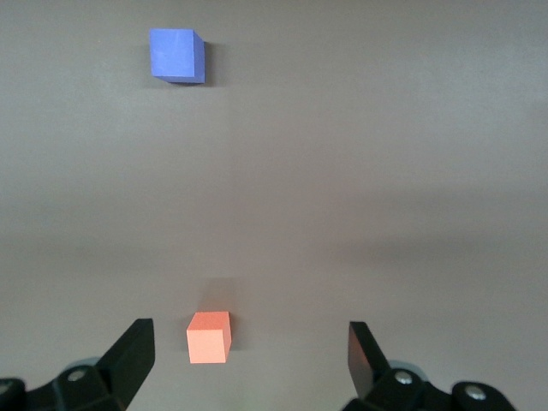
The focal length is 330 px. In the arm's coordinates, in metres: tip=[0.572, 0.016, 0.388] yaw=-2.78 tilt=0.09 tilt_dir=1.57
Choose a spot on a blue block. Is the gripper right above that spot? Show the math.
Blue block: pixel (177, 53)
Going straight down, the gripper lands at: (274, 195)
Offset right in the picture: about -0.128 m
Offset up in the picture: about 0.207 m
Picture right, in the arm's axes = (cos(yaw), sin(yaw)) = (cos(-2.78), sin(-2.78)) = (-0.935, -0.354)
Picture up, in the arm's axes = (-sin(yaw), cos(yaw)) = (0.354, -0.935)
Move = offset right * picture right + offset up * picture up = -0.128 * (-0.935, -0.354) + 0.207 * (0.354, -0.935) = (0.193, -0.148) m
Target = tip + move = (0.572, 0.016) + (0.193, -0.148) = (0.765, -0.132) m
Distance to move = sqrt(0.193^2 + (-0.148)^2) = 0.243 m
Lined up (within 0.02 m)? 0.243 >= 0.02, so no
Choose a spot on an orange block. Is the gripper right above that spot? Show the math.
Orange block: pixel (208, 331)
Going straight down, the gripper lands at: (274, 195)
Offset right in the picture: about -0.109 m
Offset up in the picture: about -0.218 m
Picture right, in the arm's axes = (cos(yaw), sin(yaw)) = (cos(-2.78), sin(-2.78)) = (-0.935, -0.354)
Picture up, in the arm's axes = (-sin(yaw), cos(yaw)) = (0.354, -0.935)
Move = offset right * picture right + offset up * picture up = -0.109 * (-0.935, -0.354) + (-0.218) * (0.354, -0.935) = (0.025, 0.242) m
Target = tip + move = (0.572, 0.016) + (0.025, 0.242) = (0.597, 0.258) m
Distance to move = sqrt(0.025^2 + 0.242^2) = 0.243 m
Lined up (within 0.02 m)? 0.243 >= 0.02, so no
